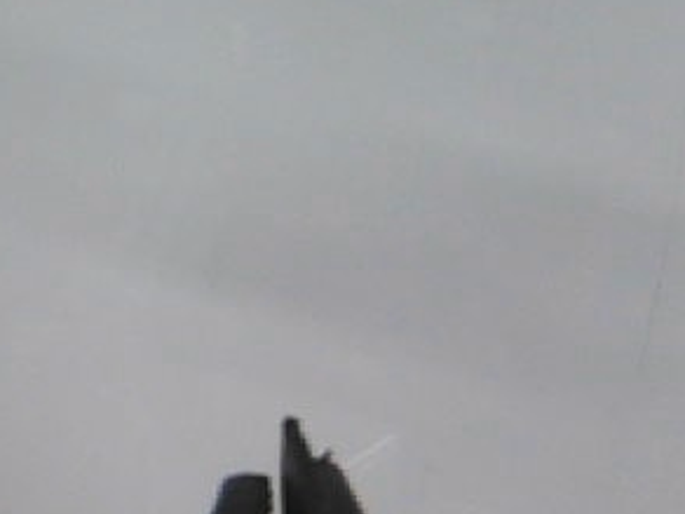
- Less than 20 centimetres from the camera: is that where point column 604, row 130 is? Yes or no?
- no
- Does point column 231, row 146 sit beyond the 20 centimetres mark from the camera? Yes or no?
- yes
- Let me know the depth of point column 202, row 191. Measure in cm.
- 35.1 centimetres
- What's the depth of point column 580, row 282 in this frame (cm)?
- 33.1 centimetres
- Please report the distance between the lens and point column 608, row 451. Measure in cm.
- 34.3 centimetres
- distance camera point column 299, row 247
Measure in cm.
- 34.9 centimetres
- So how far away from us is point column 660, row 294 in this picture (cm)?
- 32.7 centimetres
